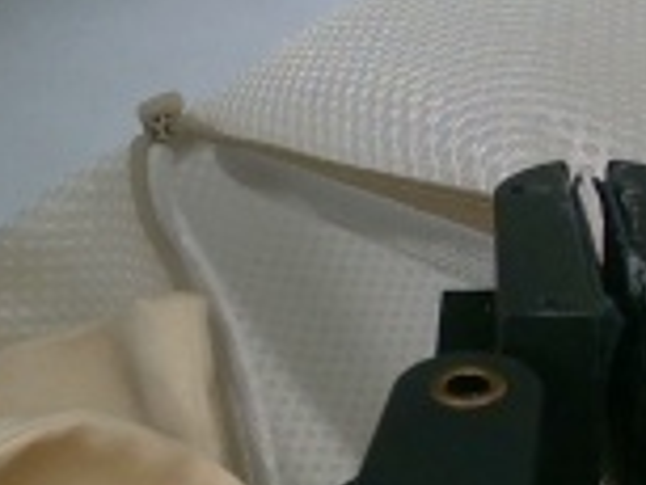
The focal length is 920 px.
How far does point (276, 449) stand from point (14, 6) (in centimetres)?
19.1

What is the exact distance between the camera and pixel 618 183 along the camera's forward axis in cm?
10.1

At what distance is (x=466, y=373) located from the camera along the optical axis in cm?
7.4

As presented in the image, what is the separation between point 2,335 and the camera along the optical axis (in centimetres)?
24.7

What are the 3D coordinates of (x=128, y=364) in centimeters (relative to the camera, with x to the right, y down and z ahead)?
(-4.0, 2.6, 21.4)

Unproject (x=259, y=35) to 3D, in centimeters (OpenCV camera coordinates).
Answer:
(-1.8, -6.3, 29.0)

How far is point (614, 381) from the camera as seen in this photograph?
8.6cm

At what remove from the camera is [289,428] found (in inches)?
8.06

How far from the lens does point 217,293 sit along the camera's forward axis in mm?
226

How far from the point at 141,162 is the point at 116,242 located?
2.2 centimetres

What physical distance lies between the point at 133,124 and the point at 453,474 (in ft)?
0.768

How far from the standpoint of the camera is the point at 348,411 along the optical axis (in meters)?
0.202

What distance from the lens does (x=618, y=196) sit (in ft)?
0.318

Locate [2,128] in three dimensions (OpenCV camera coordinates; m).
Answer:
(-0.090, -0.034, 0.294)

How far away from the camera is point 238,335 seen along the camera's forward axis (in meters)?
0.219
